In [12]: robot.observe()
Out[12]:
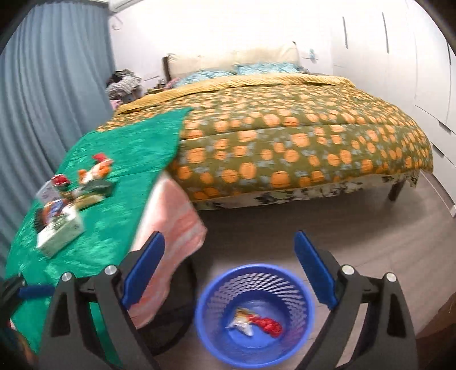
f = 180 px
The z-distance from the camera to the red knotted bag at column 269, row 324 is 41.6 cm.
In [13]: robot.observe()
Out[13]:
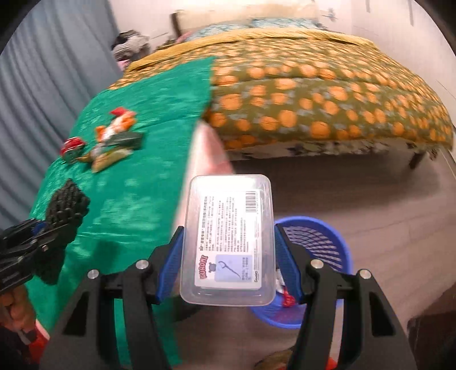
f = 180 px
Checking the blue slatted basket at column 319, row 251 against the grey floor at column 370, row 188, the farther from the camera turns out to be the grey floor.
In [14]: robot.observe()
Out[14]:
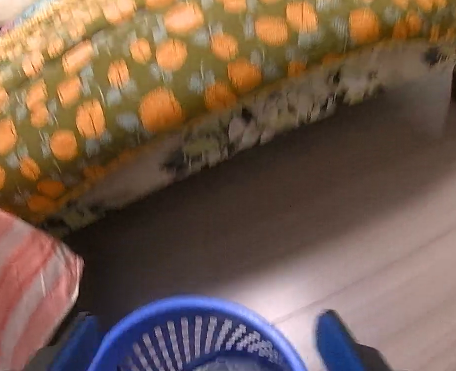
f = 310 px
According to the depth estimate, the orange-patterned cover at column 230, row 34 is 34.6 cm from the camera.
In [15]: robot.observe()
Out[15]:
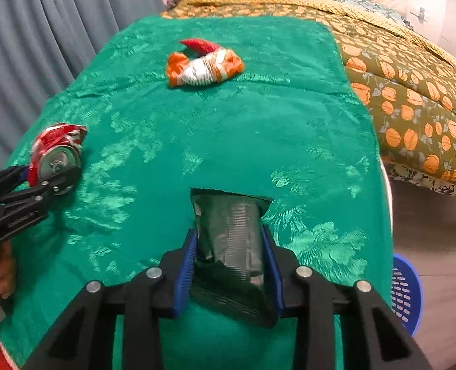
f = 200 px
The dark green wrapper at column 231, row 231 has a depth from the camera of 10.2 cm.
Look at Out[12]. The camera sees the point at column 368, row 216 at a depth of 66.2 cm.
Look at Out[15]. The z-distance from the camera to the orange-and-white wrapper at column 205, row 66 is 23.7 cm.
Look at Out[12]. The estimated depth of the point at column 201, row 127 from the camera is 50.5 cm.
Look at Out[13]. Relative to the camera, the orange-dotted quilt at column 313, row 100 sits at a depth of 36.7 cm.
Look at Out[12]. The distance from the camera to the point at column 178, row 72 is 182.1 cm.
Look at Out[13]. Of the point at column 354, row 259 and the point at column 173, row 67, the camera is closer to the point at column 354, row 259.
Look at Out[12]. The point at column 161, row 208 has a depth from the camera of 28.6 cm.
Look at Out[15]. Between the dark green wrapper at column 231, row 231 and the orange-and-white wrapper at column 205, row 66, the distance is 22.8 cm.
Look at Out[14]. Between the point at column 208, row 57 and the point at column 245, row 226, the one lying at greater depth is the point at column 245, row 226.
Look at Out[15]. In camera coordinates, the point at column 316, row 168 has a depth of 16.6 cm.
